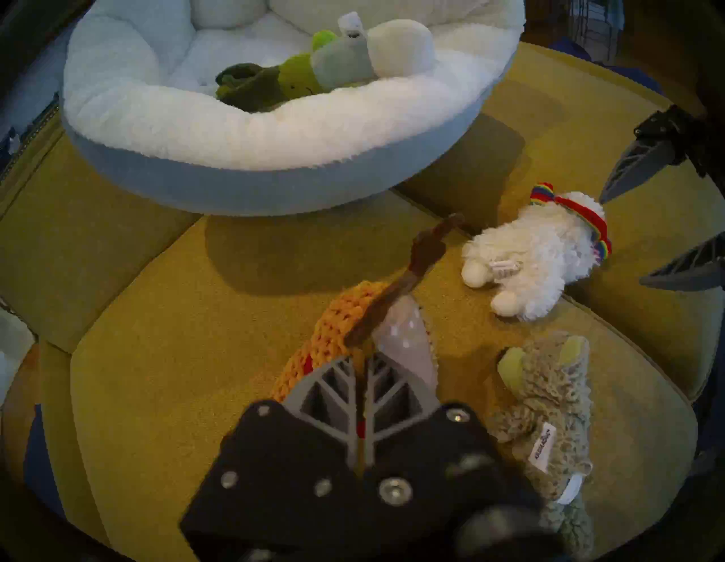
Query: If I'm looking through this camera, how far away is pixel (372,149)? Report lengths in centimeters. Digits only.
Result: 21.0
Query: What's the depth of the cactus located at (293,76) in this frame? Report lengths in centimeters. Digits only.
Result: 24.6
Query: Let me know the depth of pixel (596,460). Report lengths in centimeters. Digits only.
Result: 15.5
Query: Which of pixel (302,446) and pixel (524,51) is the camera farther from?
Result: pixel (524,51)
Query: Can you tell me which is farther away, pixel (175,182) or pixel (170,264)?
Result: pixel (170,264)
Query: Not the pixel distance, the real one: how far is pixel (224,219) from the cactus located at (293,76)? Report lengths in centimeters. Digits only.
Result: 20.0
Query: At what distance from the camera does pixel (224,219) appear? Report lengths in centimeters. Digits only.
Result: 35.7
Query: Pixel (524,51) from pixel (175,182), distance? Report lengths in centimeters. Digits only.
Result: 72.4
